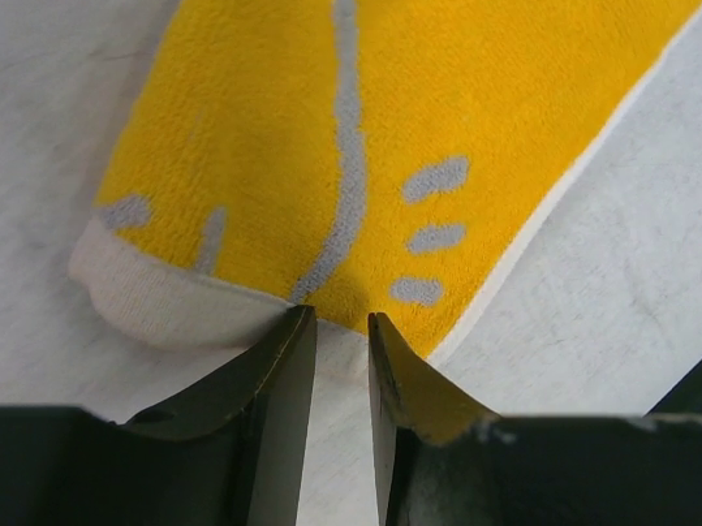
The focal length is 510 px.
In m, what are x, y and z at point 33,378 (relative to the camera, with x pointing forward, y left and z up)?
(0.128, 0.080, -0.029)

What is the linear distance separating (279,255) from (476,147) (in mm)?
65

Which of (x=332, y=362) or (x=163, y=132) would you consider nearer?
(x=163, y=132)

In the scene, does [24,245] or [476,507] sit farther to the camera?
[24,245]

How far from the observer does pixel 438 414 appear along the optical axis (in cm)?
7.6

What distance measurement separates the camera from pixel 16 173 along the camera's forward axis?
0.106 metres

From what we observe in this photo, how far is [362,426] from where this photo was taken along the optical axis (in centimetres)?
19.2

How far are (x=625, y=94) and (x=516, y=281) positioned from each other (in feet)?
0.241

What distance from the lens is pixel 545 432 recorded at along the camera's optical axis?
0.110 feet

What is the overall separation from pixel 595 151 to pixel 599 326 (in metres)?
0.096

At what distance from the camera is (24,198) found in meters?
0.109

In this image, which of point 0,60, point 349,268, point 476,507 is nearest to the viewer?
point 476,507

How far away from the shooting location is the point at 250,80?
11.4cm

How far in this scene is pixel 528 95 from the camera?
0.488 feet

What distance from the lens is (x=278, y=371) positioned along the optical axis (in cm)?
9.6

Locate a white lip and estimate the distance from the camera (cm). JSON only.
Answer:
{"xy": [158, 301], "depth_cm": 12.7}

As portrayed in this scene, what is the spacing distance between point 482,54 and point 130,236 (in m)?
0.101

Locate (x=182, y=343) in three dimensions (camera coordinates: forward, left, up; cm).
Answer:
(13.7, 4.5, -2.1)
